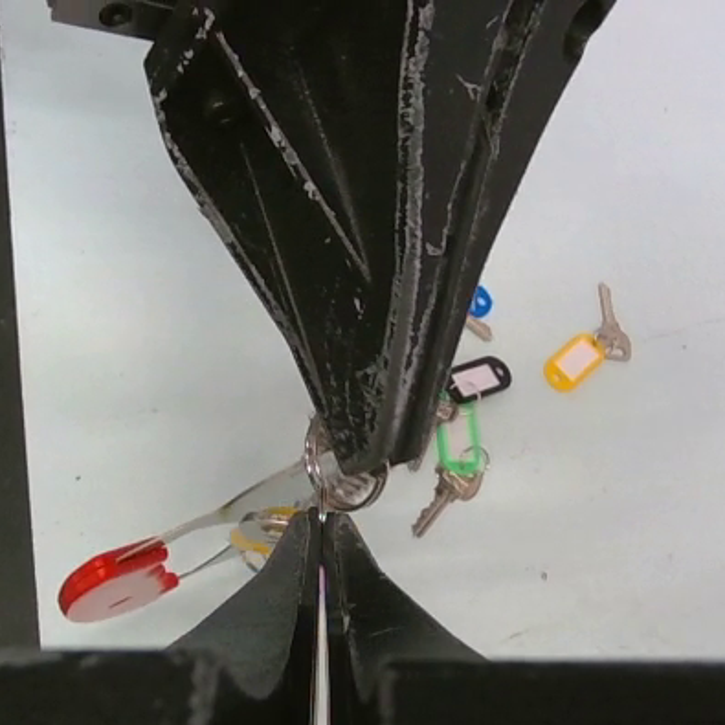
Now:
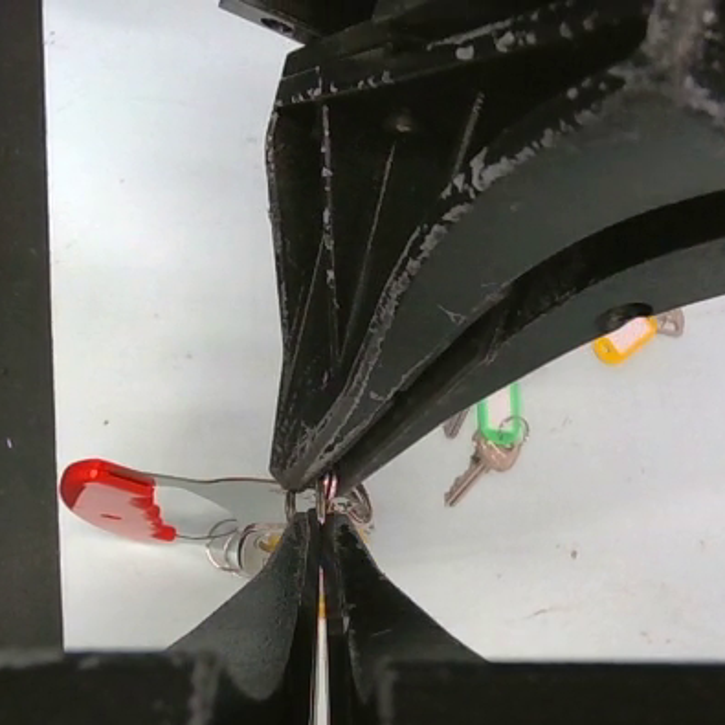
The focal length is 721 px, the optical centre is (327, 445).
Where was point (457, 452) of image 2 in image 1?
[422, 485]
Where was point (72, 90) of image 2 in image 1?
[33, 173]
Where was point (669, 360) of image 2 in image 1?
[620, 384]
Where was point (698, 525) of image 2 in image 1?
[664, 540]
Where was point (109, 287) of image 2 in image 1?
[75, 350]
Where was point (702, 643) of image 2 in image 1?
[680, 655]
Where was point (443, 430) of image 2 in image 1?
[406, 464]
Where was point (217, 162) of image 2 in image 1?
[173, 229]
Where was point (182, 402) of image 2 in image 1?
[151, 454]
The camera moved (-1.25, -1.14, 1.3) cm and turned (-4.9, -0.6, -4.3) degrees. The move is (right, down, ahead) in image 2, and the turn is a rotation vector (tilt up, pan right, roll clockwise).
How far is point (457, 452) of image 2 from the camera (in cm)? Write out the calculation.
Same point in image 1: (422, 485)
Lens distortion: small
Without the rotation = (422, 485) rotated by (4.9, 0.6, 4.3) degrees = (429, 431)
Shift in x = 429 − 457 = -28 px
Pixels from centre = 429 − 327 = 102 px
Depth = (focal length × move right − pixels from centre × move ahead) ÷ shift = (721 × (-1.25) − 102 × 1.3) ÷ (-28) = (-901.25 − 132.6) ÷ (-28) = -1033.85 ÷ (-28) = 36.9 cm
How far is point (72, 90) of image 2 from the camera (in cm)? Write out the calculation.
Same point in image 1: (33, 173)
Lens distortion: small
Without the rotation = (33, 173) rotated by (4.9, 0.6, 4.3) degrees = (55, 79)
Shift in x = 55 − 72 = -17 px
Pixels from centre = 55 − 327 = -272 px
Depth = (focal length × move right − pixels from centre × move ahead) ÷ shift = (721 × (-1.25) − (-272) × 1.3) ÷ (-17) = (-901.25 − (-353.6)) ÷ (-17) = -547.65 ÷ (-17) = 32.2 cm
